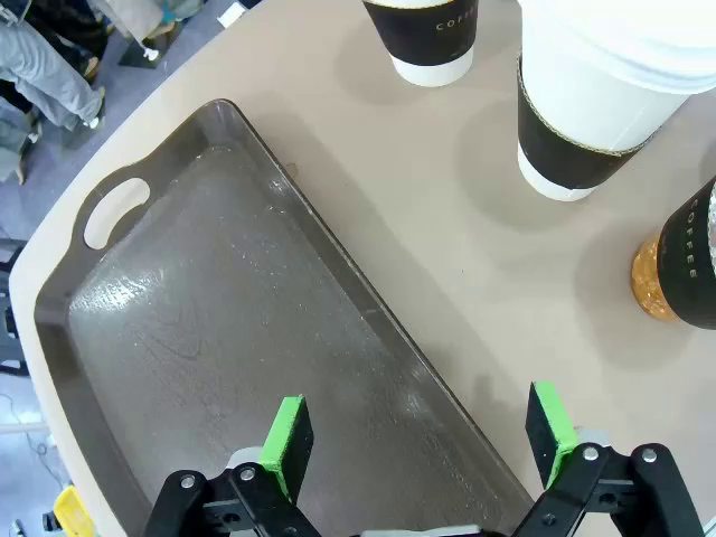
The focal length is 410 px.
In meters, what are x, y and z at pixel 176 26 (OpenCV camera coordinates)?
(-0.891, -1.219, 1.589)

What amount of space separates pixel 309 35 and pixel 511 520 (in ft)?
1.282

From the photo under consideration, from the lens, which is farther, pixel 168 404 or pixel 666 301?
pixel 168 404

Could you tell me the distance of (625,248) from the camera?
0.218 metres

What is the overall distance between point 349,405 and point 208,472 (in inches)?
4.97

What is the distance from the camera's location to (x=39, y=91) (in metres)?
1.376

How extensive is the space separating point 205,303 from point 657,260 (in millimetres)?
292

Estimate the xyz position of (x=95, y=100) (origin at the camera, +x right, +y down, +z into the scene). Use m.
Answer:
(-1.299, -0.864, 1.584)

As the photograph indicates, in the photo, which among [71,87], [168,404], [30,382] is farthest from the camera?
[30,382]

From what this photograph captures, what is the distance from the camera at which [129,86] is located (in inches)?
64.45

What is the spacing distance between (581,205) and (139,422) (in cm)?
36.9

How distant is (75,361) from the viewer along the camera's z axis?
0.312 metres

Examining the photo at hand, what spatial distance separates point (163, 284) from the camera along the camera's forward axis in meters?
0.298

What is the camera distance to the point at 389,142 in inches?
10.58

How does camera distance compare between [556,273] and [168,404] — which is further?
[168,404]

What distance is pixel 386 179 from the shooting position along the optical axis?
26.5cm

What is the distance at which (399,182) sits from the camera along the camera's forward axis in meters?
0.263

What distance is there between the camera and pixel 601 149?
5.86 inches

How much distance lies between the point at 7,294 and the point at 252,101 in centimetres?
178.9

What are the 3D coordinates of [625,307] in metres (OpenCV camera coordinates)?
(0.167, 0.020, 0.214)

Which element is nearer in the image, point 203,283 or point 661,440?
point 661,440

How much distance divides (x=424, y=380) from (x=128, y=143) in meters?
0.345

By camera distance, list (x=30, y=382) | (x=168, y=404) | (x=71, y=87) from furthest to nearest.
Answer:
(x=30, y=382)
(x=71, y=87)
(x=168, y=404)
